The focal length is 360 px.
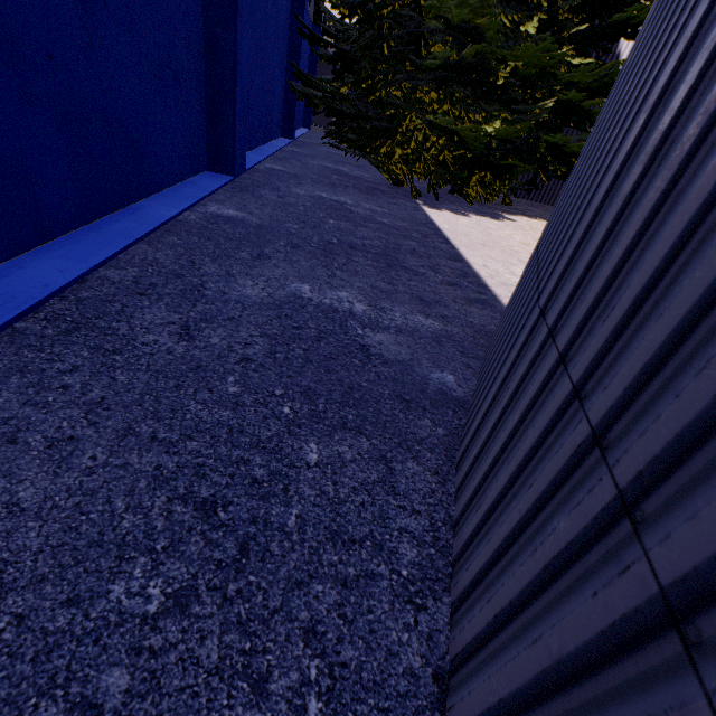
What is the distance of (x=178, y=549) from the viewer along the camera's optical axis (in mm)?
1351

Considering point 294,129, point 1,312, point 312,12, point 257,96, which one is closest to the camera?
point 1,312

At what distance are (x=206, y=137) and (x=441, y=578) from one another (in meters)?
7.50

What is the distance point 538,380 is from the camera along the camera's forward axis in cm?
125

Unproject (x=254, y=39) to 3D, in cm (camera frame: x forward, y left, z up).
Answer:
(858, 248, 763)

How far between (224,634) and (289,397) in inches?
46.9

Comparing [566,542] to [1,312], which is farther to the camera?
[1,312]

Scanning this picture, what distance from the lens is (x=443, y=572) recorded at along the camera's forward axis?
149cm

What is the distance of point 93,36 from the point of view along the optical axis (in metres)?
3.21

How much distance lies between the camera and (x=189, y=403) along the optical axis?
6.43 feet

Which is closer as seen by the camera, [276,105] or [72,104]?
[72,104]

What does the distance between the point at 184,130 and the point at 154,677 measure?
6.48m

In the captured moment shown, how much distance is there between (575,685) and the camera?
65 centimetres

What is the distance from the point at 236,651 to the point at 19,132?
362 centimetres

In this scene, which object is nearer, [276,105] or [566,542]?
[566,542]

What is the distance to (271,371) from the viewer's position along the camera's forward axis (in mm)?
2324

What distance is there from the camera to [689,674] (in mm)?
470

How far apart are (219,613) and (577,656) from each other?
1082 millimetres

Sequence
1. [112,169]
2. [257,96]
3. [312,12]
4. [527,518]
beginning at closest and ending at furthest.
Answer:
[527,518] < [112,169] < [257,96] < [312,12]

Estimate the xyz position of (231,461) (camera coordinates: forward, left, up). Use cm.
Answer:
(171, 61, -50)

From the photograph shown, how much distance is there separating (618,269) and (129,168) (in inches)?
194

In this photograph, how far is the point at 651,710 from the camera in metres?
0.50

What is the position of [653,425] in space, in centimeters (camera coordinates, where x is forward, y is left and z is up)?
(67, -55, -13)
